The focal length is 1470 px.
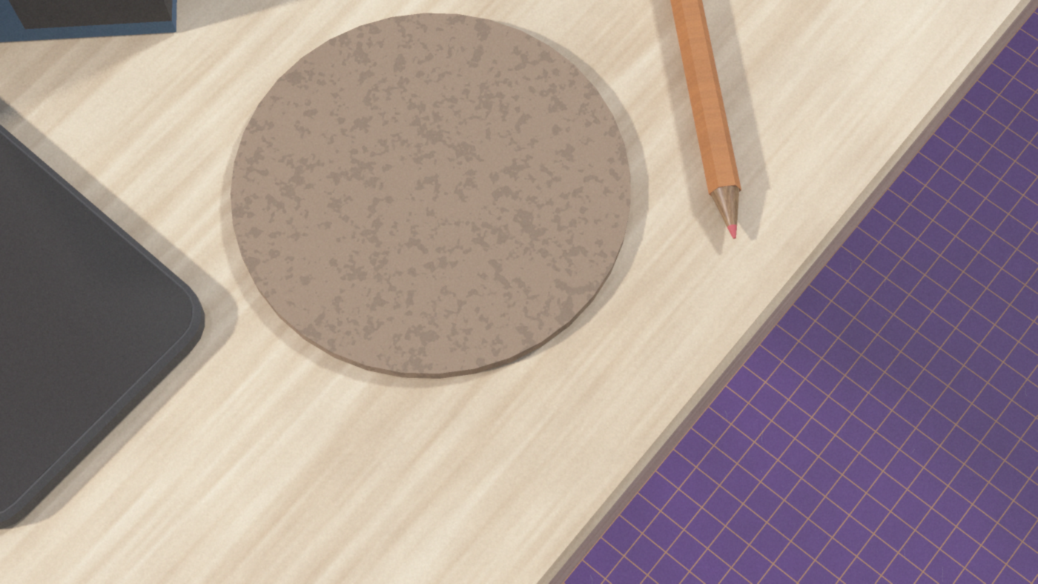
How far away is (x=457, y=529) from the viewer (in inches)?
14.02

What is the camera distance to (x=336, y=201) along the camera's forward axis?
384 mm

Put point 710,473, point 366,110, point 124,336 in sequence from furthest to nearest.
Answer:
point 710,473
point 366,110
point 124,336

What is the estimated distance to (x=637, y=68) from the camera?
404 millimetres

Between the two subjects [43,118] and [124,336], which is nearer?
[124,336]

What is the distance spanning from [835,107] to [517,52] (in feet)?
0.287

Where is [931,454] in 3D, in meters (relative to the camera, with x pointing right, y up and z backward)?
(0.346, -0.137, -1.237)

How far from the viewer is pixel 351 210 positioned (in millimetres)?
383

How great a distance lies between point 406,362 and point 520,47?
0.095 meters

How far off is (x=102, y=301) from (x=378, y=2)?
4.48 inches

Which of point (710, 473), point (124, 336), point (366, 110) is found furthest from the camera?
point (710, 473)

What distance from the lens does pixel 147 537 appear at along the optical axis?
0.355 meters

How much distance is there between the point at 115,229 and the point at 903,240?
1035mm

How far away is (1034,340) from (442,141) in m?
1.004

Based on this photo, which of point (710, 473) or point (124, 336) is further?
point (710, 473)

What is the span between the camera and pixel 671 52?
1.331 feet

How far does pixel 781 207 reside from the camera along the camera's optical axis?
1.274ft

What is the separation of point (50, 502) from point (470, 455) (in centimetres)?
10.2

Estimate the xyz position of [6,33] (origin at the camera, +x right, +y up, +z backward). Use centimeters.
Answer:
(-14.0, 7.0, -40.2)

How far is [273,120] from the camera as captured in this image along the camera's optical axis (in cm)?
39.3

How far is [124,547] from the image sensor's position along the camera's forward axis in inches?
13.94

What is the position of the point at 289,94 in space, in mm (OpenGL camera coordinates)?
(-62, 53, -396)

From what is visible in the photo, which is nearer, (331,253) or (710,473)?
(331,253)
